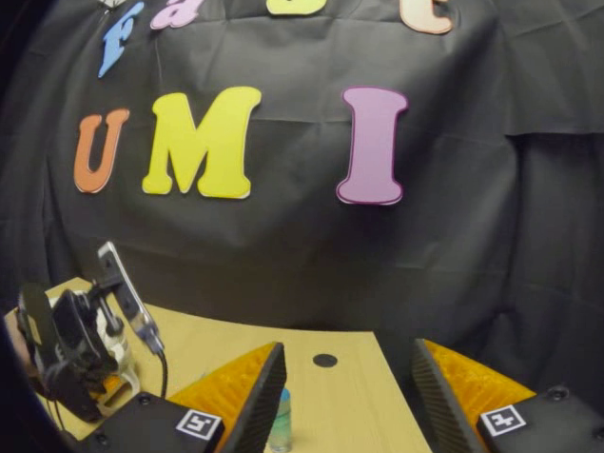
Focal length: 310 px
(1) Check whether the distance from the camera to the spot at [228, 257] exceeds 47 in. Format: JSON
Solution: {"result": false}
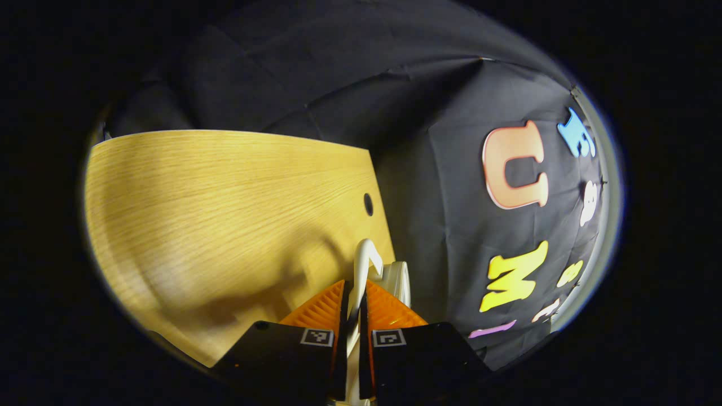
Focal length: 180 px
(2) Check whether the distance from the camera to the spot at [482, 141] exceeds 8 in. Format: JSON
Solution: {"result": true}
